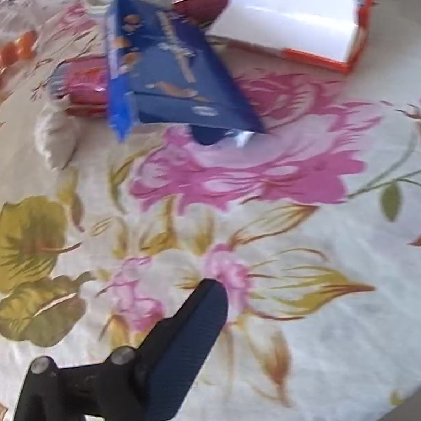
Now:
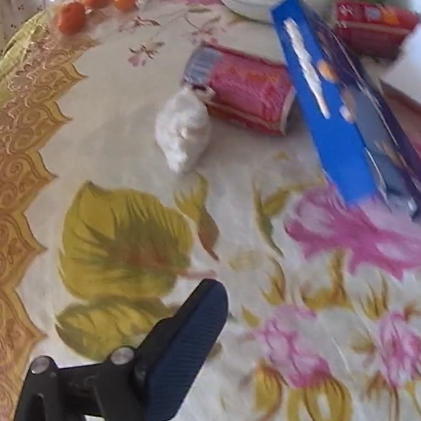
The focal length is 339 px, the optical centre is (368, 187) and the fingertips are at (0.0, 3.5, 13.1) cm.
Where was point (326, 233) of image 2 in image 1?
[161, 184]
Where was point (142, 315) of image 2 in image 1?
[39, 293]
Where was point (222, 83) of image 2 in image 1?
[72, 87]
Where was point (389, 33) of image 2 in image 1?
out of view
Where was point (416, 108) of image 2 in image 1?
[246, 47]
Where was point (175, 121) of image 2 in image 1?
[40, 129]
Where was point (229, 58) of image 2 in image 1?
[75, 65]
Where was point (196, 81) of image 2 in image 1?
[58, 93]
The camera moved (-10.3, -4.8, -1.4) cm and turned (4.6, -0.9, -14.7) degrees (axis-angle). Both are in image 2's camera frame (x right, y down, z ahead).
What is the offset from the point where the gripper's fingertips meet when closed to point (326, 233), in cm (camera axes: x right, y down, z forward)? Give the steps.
Same point in image 1: (161, 184)
Lens distortion: too large to triangulate
Estimated depth ≈ 20.7 cm
Right of the camera = (x - centre x) · depth / focal length = (326 - 368) · 20.7 / 339 = -2.6 cm
Down from the camera = (y - centre y) · depth / focal length = (233 - 187) · 20.7 / 339 = 2.8 cm
Offset = (right, down, depth) - fingertips = (-2.6, 2.8, 20.7) - (0.0, 3.5, 13.1) = (-2.6, -0.7, 7.6) cm
Would closing now pinch that exact spot? no
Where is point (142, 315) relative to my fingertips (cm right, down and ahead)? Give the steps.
Same point in image 1: (39, 293)
Lens distortion: too large to triangulate
Estimated depth ≈ 15.0 cm
Right of the camera ≈ -12.7 cm
Down from the camera ≈ 7.2 cm
Offset = (right, down, depth) - fingertips = (-12.7, 7.2, 15.0) - (0.0, 3.5, 13.1) = (-12.7, 3.7, 1.9) cm
Would closing now pinch that exact spot? no
